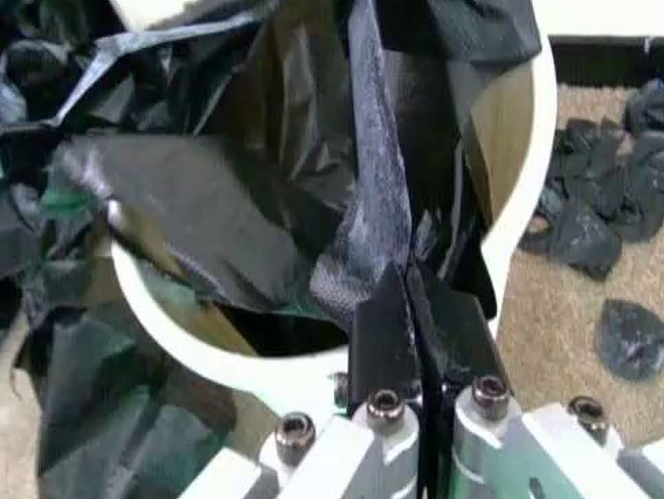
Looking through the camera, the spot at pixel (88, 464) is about 40 cm away.
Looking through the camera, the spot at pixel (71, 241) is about 63 cm away.
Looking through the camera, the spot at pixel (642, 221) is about 45 cm away.
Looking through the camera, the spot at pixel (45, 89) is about 66 cm away.
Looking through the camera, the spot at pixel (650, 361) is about 39 cm away.
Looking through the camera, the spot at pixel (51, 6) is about 66 cm away.
